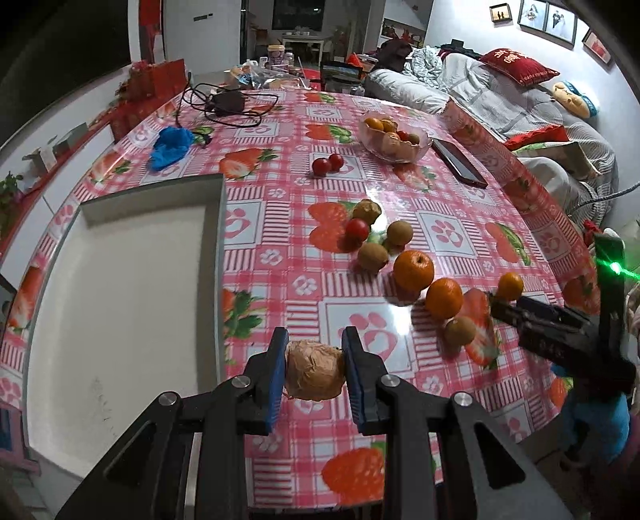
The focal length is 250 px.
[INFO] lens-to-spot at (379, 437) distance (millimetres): 139
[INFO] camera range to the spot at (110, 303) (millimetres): 168
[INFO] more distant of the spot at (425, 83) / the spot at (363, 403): spot at (425, 83)
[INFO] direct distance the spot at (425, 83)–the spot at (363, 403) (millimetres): 2712
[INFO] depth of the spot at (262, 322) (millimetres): 182
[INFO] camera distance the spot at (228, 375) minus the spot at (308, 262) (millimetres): -63
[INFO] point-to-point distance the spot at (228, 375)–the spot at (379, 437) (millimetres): 115
